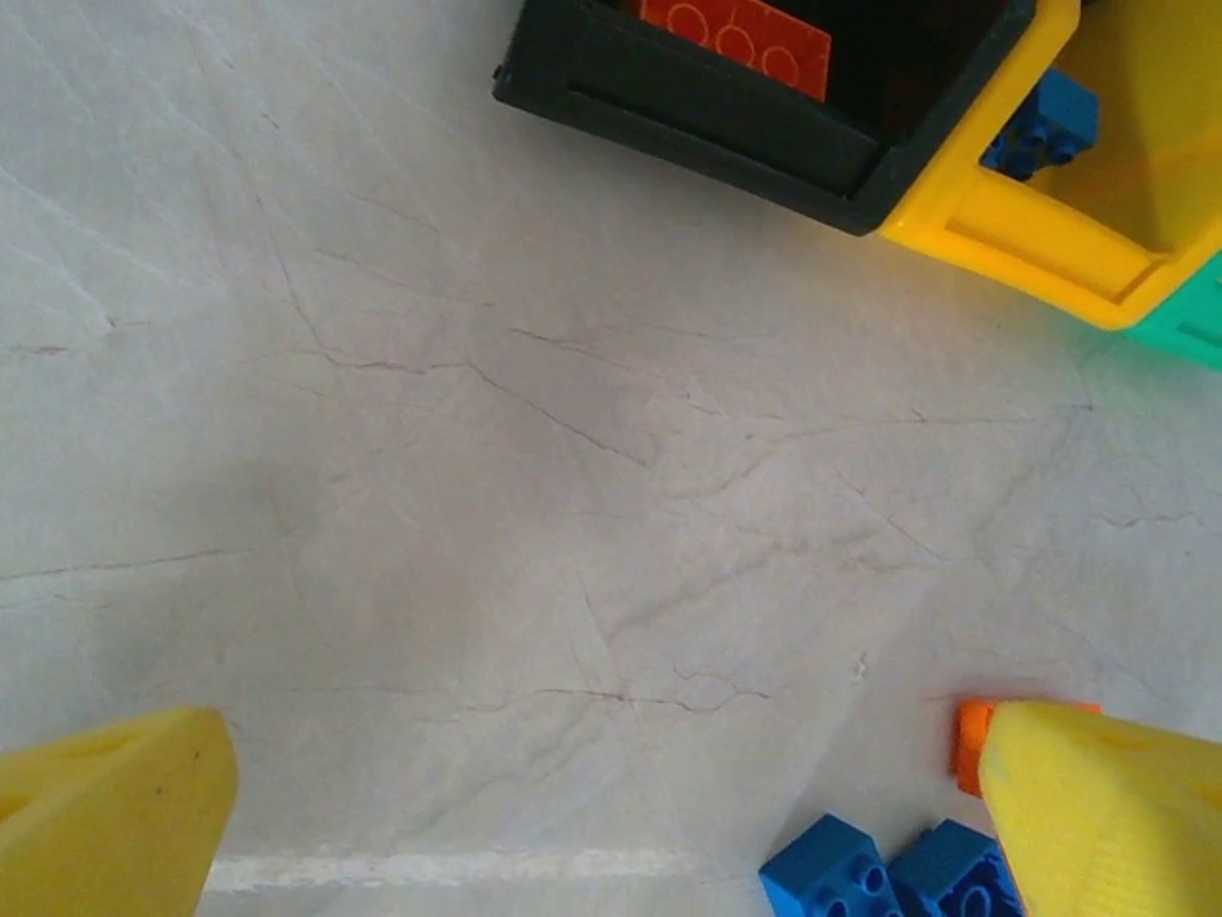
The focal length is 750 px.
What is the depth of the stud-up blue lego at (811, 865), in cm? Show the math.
True span ≈ 3.4 cm
Edges: (766, 865), (881, 865)
Span in the image = 881 - 766 = 115 px
Depth = focal length · true span / span in the image = 750 · 3.4 / 115 = 22.2 cm
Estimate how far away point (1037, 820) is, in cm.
8.3
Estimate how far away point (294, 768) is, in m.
0.179
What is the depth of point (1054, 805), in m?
0.080
